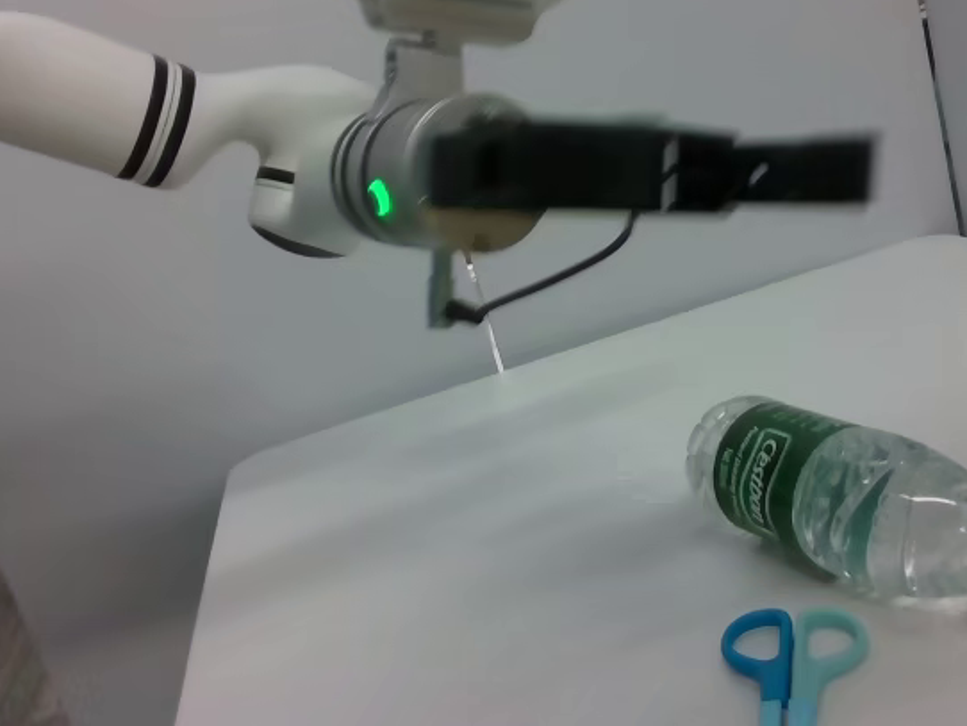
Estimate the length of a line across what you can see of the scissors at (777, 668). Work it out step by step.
Actual span ≈ 4.3 cm
Edges: (732, 668), (853, 668)
Apparent span = 853 − 732 = 121 px
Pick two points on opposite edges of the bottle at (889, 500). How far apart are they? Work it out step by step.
Actual span ≈ 6.0 cm
Edges: (849, 582), (918, 443)
Apparent span = √((918 − 849)² + (582 − 443)²) = 155 px
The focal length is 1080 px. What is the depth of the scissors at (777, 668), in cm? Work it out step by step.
Depth = focal length × actual span / apparent span = 1080 × 4.3 / 121 = 38.4 cm
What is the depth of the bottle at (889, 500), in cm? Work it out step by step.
Depth = focal length × actual span / apparent span = 1080 × 6.0 / 155 = 41.8 cm
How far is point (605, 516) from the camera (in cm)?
55.0
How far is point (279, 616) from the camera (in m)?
0.538
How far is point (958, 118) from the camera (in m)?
0.866
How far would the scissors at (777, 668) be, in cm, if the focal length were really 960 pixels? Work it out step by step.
Depth = focal length × actual span / apparent span = 960 × 4.3 / 121 = 34.1 cm
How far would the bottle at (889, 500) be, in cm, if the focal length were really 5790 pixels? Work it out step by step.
Depth = focal length × actual span / apparent span = 5790 × 6.0 / 155 = 224.1 cm
